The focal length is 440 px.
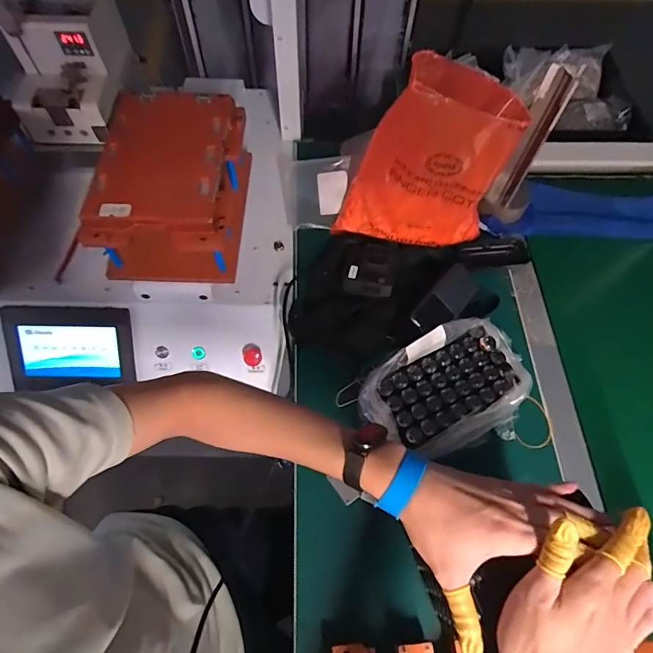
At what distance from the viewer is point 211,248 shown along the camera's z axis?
0.59 meters

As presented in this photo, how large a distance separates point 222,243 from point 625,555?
1.759 ft

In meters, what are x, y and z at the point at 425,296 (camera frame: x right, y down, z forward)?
(0.137, -0.041, 0.613)

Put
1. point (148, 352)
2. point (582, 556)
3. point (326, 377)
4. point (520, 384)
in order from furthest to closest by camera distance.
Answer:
point (148, 352) > point (326, 377) > point (520, 384) > point (582, 556)

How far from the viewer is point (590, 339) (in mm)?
975

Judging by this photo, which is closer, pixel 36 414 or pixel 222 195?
pixel 36 414

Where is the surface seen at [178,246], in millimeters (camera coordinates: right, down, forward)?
(-198, -107, 590)

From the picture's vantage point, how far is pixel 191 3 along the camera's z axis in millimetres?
1197

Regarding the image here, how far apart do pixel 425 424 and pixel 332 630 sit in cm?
25.8

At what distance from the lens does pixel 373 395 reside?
0.57m

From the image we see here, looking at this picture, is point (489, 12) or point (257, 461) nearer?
point (257, 461)

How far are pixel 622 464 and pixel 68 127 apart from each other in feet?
3.80

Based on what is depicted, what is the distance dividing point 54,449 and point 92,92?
605 mm

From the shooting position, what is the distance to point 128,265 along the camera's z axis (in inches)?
24.55

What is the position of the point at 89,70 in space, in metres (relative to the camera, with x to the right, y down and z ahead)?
(-0.351, -0.379, 0.651)

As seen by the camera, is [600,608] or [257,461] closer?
[600,608]

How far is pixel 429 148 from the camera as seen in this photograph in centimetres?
56.0

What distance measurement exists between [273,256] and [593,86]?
3.119 ft

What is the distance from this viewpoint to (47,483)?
0.31 metres

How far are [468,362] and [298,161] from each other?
0.44m

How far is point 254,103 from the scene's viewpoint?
92.9 cm

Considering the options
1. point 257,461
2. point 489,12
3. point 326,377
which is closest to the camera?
point 326,377

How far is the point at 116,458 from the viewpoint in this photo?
1.199 ft
